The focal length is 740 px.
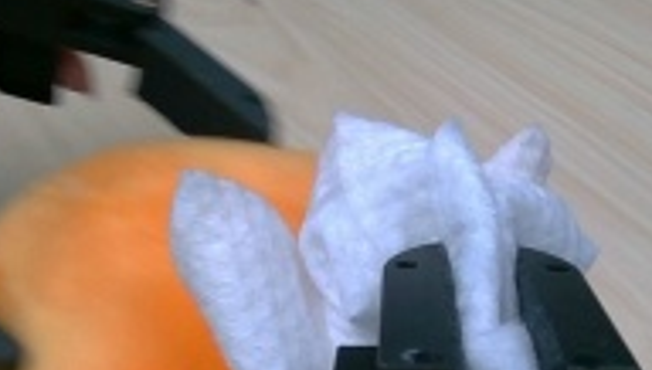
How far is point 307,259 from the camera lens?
11.0cm

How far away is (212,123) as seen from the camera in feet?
0.602

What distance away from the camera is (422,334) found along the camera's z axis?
3.00 inches

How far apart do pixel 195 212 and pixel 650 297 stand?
0.169 m

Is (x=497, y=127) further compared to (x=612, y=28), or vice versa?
(x=612, y=28)

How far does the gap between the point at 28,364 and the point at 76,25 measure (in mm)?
85

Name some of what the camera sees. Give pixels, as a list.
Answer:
- pinched white tissue (429,208)

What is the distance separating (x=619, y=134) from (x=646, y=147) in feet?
0.041

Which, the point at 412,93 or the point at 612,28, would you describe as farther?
the point at 612,28

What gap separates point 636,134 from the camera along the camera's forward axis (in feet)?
0.939

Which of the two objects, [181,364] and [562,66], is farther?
[562,66]

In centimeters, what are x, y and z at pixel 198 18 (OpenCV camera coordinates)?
(-6.3, -8.3, 39.0)

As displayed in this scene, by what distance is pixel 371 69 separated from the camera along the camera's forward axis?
339mm

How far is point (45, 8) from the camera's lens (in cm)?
17.7

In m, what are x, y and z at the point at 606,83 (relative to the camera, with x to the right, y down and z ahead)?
(0.122, -0.044, 0.314)

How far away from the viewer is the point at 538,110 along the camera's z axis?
11.97 inches

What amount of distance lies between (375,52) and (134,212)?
0.758 ft

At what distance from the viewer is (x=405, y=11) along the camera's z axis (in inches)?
14.78
